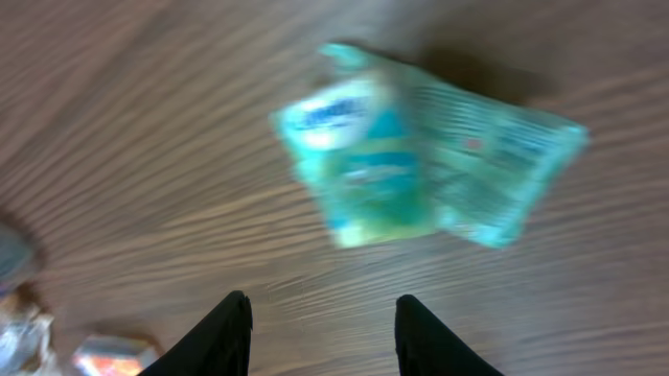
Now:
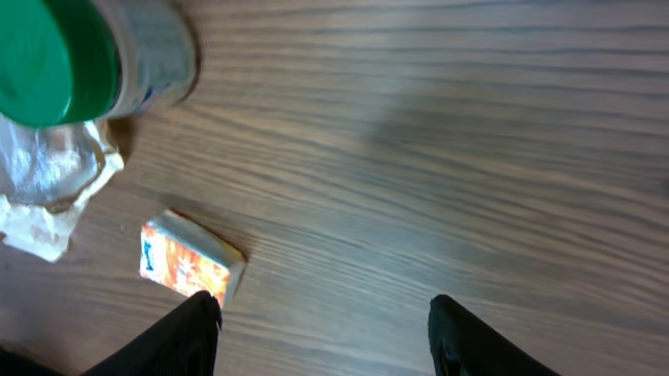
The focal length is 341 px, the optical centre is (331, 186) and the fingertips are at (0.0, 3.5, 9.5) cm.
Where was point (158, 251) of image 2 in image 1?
[89, 369]
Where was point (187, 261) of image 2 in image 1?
[106, 368]
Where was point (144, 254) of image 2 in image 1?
[87, 374]
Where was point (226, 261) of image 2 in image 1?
[135, 352]
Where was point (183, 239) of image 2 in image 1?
[102, 351]
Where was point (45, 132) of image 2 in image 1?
out of view
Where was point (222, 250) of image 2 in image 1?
[132, 345]
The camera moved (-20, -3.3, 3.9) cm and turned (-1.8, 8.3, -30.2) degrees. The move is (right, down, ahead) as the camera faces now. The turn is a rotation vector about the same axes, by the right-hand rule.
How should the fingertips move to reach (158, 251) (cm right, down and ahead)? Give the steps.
In image 1: (89, 369)
Lens distortion: small
Without the rotation = (89, 369) rotated by (1.8, -8.3, 30.2) degrees = (-58, 202)
Shift in x = -58 - 158 = -216 px
Pixels from centre = -58 - 331 = -389 px
Depth = (focal length * move right - pixels from centre * move ahead) / shift = (341 * (-20) - (-389) * 3.9) / (-216) = (-6820 - (-1517.1)) / (-216) = -5302.9 / (-216) = 24.6 cm
Right of the camera ~ -12.7 cm
Down from the camera ~ 4.7 cm
From the fingertips = (right, down, depth) - fingertips = (-12.7, 4.7, 24.6) - (0.0, 3.5, 9.5) = (-12.7, 1.2, 15.1) cm
Between the fingers? no
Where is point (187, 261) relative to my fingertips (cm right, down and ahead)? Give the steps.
In image 1: (106, 368)
Lens distortion: small
Without the rotation = (106, 368) rotated by (1.8, -8.3, 30.2) degrees = (-38, 211)
Shift in x = -38 - 187 = -225 px
Pixels from centre = -38 - 331 = -369 px
Depth = (focal length * move right - pixels from centre * move ahead) / shift = (341 * (-20) - (-369) * 3.9) / (-225) = (-6820 - (-1439.1)) / (-225) = -5380.9 / (-225) = 23.9 cm
Right of the camera = (x - centre x) * depth / focal length = (187 - 331) * 23.9 / 341 = -10.1 cm
Down from the camera = (y - centre y) * depth / focal length = (261 - 186) * 23.9 / 341 = 5.3 cm
From the fingertips = (right, down, depth) - fingertips = (-10.1, 5.3, 23.9) - (0.0, 3.5, 9.5) = (-10.1, 1.8, 14.4) cm
Between the fingers? no
